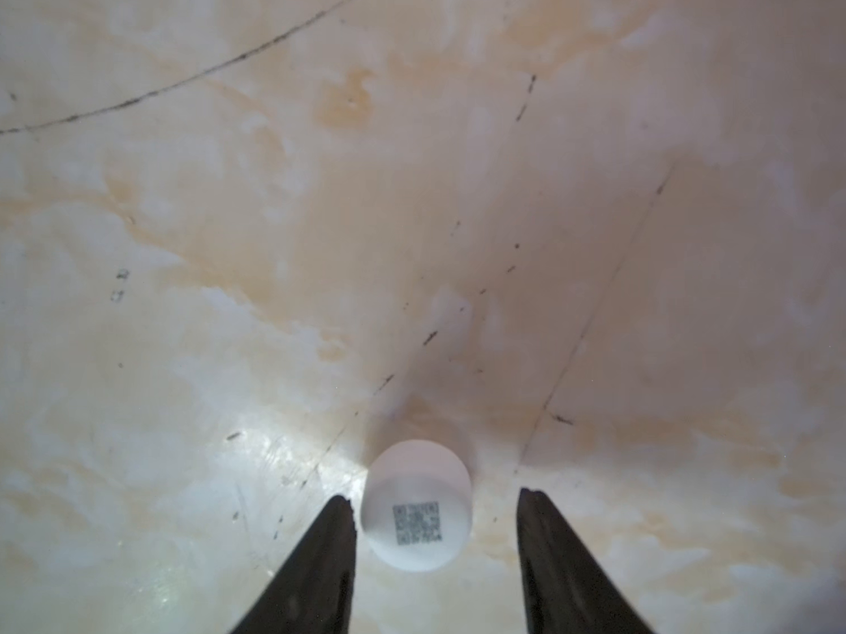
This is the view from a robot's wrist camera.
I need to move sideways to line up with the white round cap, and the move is 0.2 inches left.
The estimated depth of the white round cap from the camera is 3.8 inches.
